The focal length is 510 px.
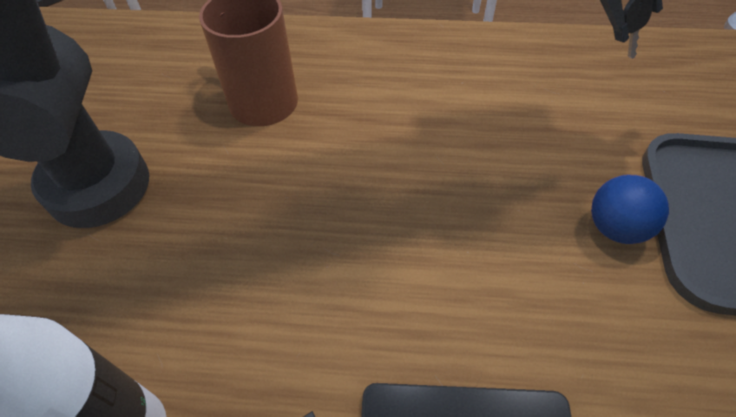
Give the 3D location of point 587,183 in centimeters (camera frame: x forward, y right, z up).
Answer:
(49.1, 20.9, 2.4)

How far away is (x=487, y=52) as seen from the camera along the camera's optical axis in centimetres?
60.3

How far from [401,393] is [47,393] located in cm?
22.5

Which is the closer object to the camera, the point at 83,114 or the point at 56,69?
the point at 56,69

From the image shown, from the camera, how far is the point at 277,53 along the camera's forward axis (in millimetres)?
484

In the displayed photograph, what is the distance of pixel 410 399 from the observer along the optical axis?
373mm

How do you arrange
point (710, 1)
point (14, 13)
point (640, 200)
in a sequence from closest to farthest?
point (14, 13)
point (640, 200)
point (710, 1)

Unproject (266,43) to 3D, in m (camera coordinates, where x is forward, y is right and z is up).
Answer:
(0.466, -0.092, 0.150)

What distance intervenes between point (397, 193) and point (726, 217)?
29.6 centimetres

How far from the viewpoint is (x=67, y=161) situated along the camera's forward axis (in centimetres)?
42.6

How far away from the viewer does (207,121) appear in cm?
54.8

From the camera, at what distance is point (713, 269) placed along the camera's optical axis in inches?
17.07

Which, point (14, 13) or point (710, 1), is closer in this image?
point (14, 13)

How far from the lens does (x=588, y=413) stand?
373mm

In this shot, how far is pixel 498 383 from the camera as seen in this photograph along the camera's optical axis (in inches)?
15.22

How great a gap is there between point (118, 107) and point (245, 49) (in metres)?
0.195

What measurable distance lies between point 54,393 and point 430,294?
0.273m
